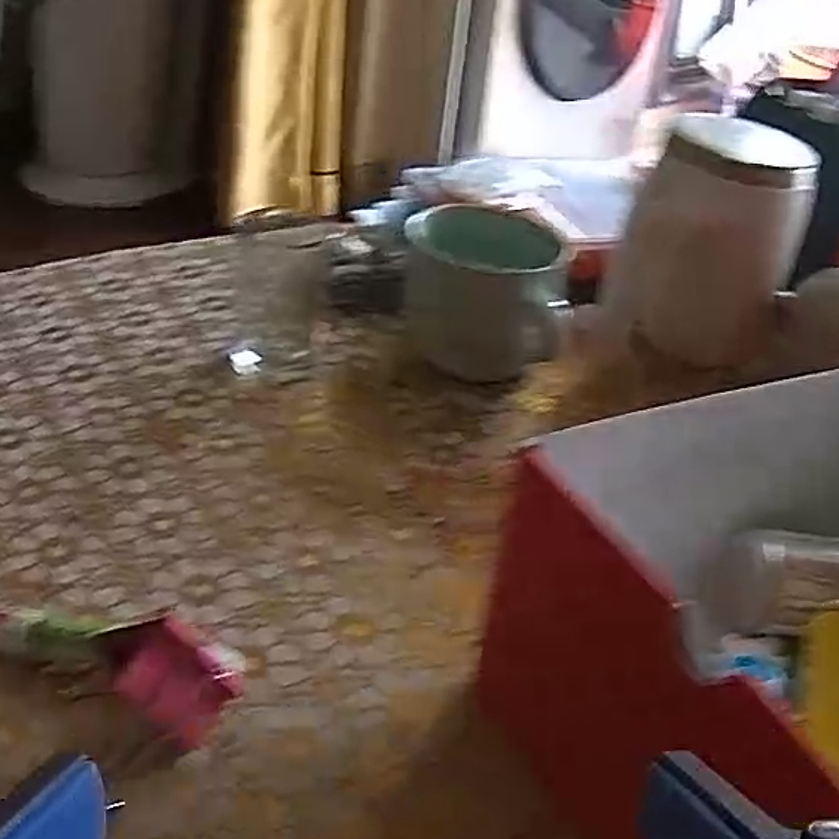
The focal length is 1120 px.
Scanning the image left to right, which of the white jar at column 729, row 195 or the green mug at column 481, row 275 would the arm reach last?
the white jar
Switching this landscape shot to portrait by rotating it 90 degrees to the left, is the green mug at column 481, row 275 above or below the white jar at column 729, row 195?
below
